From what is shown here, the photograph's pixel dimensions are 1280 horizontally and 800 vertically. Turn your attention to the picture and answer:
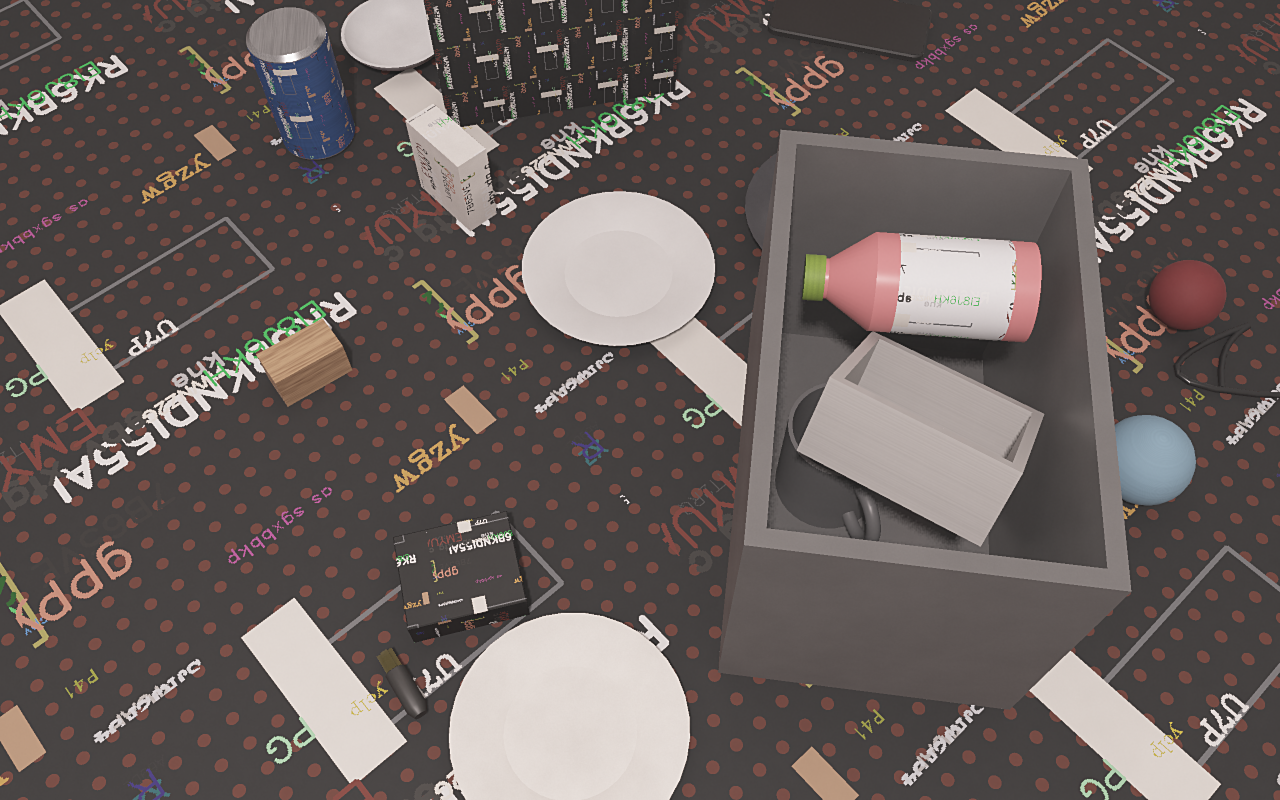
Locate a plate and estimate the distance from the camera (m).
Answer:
(570, 715), 0.760 m

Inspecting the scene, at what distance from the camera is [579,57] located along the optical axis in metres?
1.004

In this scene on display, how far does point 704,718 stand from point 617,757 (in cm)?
6.5

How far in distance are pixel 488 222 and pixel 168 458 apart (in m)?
0.328

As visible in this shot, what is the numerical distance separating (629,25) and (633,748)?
61.0cm

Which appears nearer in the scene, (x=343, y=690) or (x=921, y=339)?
(x=343, y=690)

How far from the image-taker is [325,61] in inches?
37.18

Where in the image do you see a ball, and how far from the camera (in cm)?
(1153, 459), 79.6 cm

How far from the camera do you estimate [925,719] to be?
76.3 cm

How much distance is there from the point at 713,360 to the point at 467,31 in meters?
0.350

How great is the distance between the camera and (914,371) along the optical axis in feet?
2.383

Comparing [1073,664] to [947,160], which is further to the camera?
[1073,664]

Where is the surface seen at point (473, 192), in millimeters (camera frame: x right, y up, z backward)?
(-140, 175, -946)

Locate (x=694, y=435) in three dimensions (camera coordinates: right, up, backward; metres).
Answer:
(0.043, -0.028, -0.876)

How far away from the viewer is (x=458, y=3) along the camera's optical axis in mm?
926

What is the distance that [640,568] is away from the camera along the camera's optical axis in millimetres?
819

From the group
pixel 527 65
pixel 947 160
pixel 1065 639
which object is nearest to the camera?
pixel 1065 639

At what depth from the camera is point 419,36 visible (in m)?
1.100

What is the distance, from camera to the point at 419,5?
43.45 inches
